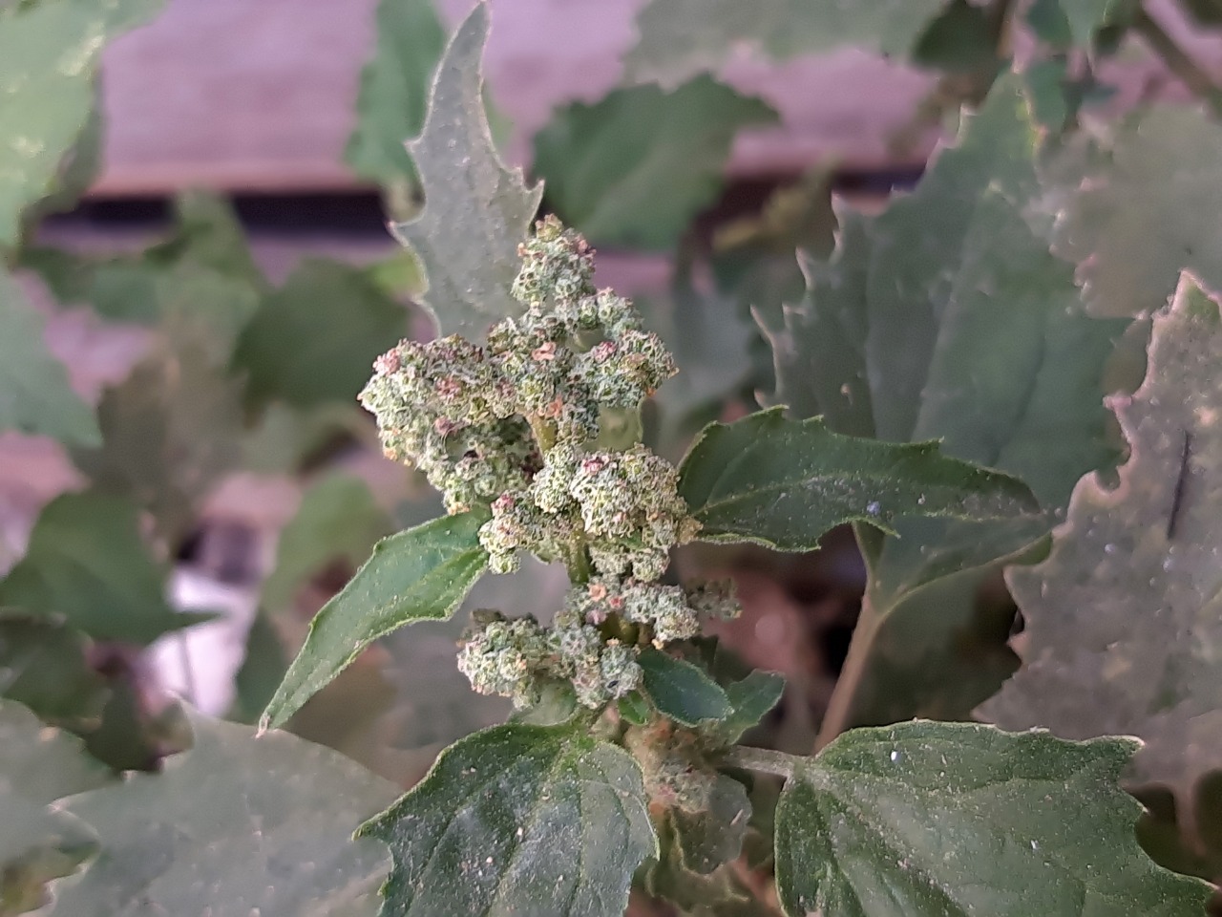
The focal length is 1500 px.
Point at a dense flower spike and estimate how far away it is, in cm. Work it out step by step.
Pixel: (551, 471)
Opposite edges: (522, 247), (606, 702)
Size in pixels = √((606 - 522)² + (702 - 247)²) = 463 px
Actual size ≈ 3.8 cm
Distance from the camera = focal length × actual size / size in pixels = 1500 × 3.8 / 463 = 12.3 cm
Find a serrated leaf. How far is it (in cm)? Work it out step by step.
Pixel: (951, 379)
Opposite edges: (937, 707), (1000, 81)
Size in pixels = √((1000 - 937)² + (707 - 81)²) = 629 px
Actual size ≈ 6.8 cm
Distance from the camera = focal length × actual size / size in pixels = 1500 × 6.8 / 629 = 16.2 cm
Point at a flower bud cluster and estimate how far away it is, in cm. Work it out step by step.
Pixel: (596, 514)
Opposite edges: (480, 531), (685, 506)
Size in pixels = √((685 - 480)² + (531 - 506)²) = 207 px
Actual size ≈ 1.7 cm
Distance from the camera = focal length × actual size / size in pixels = 1500 × 1.7 / 207 = 12.3 cm
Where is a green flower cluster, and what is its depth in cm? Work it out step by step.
Pixel: (546, 660)
Opposite edges: (458, 653), (640, 672)
Size in pixels = √((640 - 458)² + (672 - 653)²) = 183 px
Actual size ≈ 1.5 cm
Distance from the camera = focal length × actual size / size in pixels = 1500 × 1.5 / 183 = 12.3 cm
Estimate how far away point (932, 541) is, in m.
0.16
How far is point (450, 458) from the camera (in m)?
0.13
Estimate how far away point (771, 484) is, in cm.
13.1
